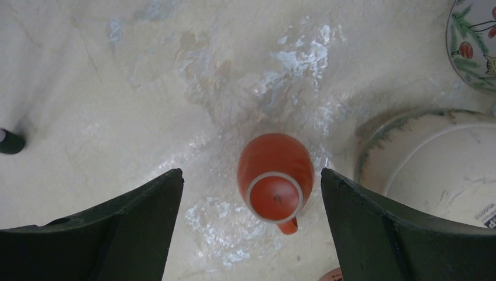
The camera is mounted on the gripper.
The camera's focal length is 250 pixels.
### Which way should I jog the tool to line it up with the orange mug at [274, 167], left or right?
Right, as far as I can tell.

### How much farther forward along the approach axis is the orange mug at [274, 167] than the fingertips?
Estimated 1 in.

